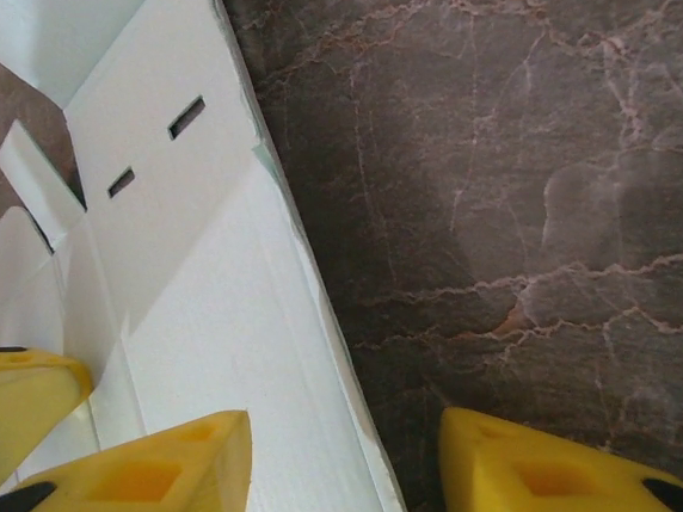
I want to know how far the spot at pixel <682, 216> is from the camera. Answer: 7.4 centimeters
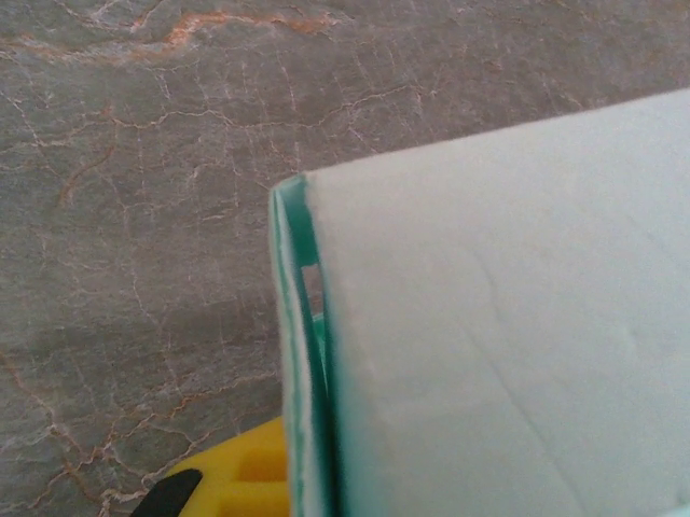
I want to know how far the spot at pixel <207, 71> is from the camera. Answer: 18.3 centimeters
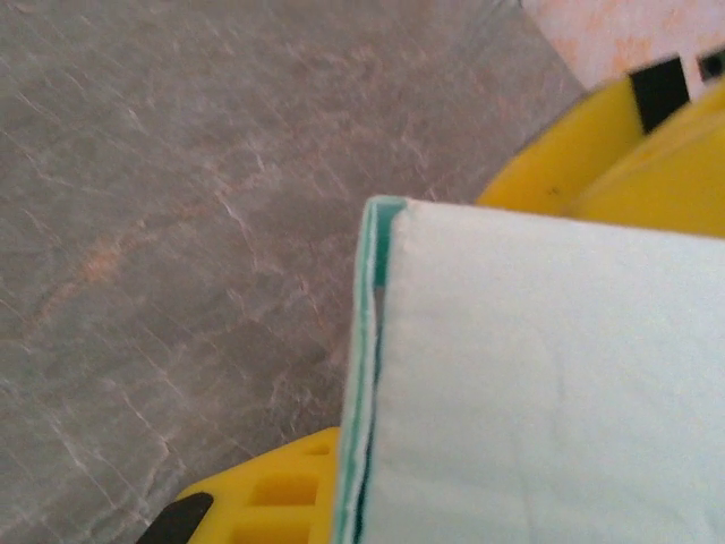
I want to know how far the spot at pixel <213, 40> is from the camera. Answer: 26.3 centimeters
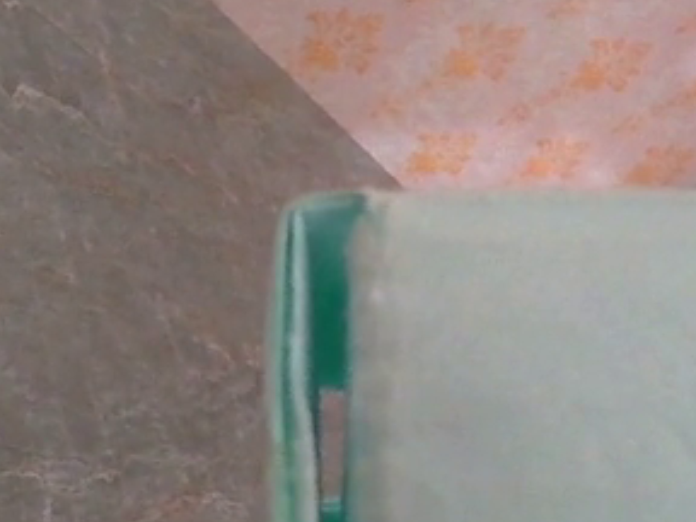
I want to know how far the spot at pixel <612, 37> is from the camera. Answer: 60.9 centimeters
